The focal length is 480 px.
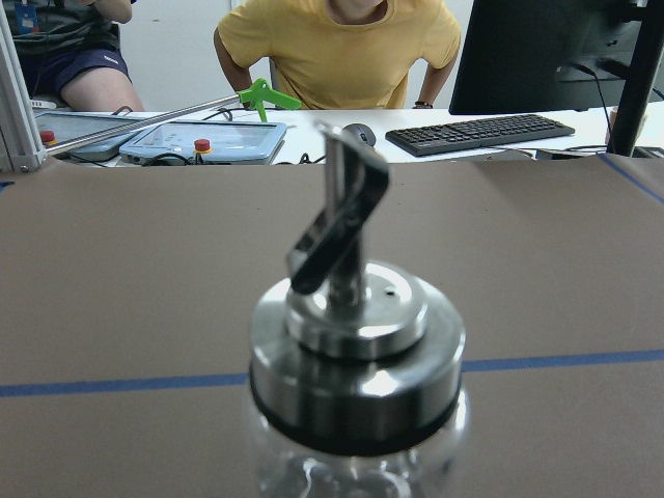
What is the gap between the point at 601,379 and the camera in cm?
32.5

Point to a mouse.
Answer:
(359, 132)

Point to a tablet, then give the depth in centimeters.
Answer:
(241, 141), 97.0 centimeters

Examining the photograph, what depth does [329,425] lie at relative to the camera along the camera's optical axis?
17.5cm

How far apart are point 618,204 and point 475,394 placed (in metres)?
0.39

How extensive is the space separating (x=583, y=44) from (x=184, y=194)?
654 millimetres

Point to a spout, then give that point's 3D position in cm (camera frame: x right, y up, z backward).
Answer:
(340, 223), at (0.3, 0.8, -16.8)

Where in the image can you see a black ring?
(353,430)

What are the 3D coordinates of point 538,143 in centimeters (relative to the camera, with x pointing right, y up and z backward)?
(46.2, 23.3, -107.8)

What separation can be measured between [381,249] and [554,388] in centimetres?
20.4

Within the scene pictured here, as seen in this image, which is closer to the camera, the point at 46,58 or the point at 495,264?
the point at 495,264

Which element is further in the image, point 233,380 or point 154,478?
point 233,380

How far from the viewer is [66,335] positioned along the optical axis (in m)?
0.35

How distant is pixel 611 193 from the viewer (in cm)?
59.9

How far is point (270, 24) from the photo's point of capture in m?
1.30

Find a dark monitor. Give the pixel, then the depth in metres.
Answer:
[540, 53], 0.745 metres

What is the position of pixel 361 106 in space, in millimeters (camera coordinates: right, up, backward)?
(85, 424, -1439)

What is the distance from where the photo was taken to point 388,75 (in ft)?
4.57

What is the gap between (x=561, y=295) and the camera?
40.8 centimetres

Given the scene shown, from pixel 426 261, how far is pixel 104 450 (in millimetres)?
300

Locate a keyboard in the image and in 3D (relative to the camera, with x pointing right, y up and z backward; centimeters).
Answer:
[479, 132], at (33.3, 26.2, -108.9)

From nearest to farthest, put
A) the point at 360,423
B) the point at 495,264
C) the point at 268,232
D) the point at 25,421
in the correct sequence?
the point at 360,423 → the point at 25,421 → the point at 495,264 → the point at 268,232

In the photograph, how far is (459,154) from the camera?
3.307 ft
